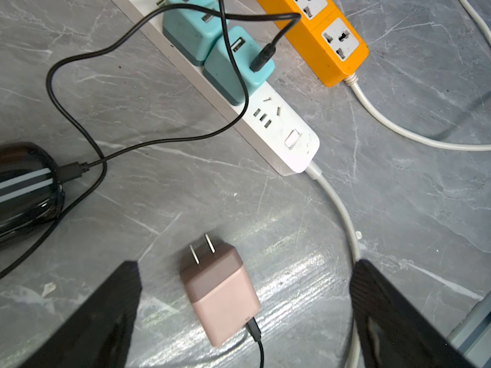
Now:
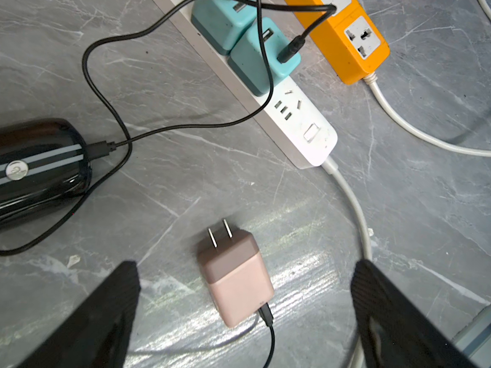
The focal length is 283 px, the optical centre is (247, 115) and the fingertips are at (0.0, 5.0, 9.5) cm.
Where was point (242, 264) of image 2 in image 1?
[226, 279]
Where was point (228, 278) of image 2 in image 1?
[212, 295]
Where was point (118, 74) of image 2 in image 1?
[91, 91]
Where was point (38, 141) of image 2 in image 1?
[4, 167]
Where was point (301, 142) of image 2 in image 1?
[282, 149]
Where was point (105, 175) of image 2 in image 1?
[79, 197]
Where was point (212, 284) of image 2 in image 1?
[195, 302]
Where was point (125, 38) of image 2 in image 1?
[92, 55]
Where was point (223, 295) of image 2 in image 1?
[207, 313]
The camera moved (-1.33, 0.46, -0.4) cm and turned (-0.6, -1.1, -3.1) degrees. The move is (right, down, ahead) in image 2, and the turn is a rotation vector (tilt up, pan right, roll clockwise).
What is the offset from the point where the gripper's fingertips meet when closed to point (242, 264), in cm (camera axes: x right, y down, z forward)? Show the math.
Same point in image 1: (226, 279)
Lens distortion: small
Corrected for the turn = (226, 279) rotated by (0.6, 1.1, 3.1) degrees = (223, 274)
Parallax in x = 223 - 242 = -19 px
Pixels from centre = 223 - 247 = -24 px
Depth = (focal length · move right - pixels from centre · move ahead) / parallax = (283 · (-1.33) - (-24) · (-0.4)) / (-19) = (-376.39 - 9.6) / (-19) = -385.99 / (-19) = 20.3 cm
Right of the camera ≈ -0.4 cm
Down from the camera ≈ 10.0 cm
Offset = (right, down, depth) - fingertips = (-0.4, 10.0, 20.3) - (0.0, 5.0, 9.5) = (-0.4, 5.0, 10.8) cm
Between the fingers? no
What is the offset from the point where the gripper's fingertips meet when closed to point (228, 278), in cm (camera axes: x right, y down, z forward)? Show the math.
Same point in image 1: (212, 295)
Lens distortion: small
Corrected for the turn = (212, 295) rotated by (0.6, 1.1, 3.1) degrees = (208, 288)
Parallax in x = 208 - 228 = -20 px
Pixels from centre = 208 - 247 = -39 px
Depth = (focal length · move right - pixels from centre · move ahead) / parallax = (283 · (-1.33) - (-39) · (-0.4)) / (-20) = (-376.39 - 15.6) / (-20) = -391.99 / (-20) = 19.6 cm
Right of the camera ≈ -1.3 cm
Down from the camera ≈ 10.6 cm
Offset = (right, down, depth) - fingertips = (-1.3, 10.6, 19.6) - (0.0, 5.0, 9.5) = (-1.3, 5.6, 10.1) cm
Between the fingers? no
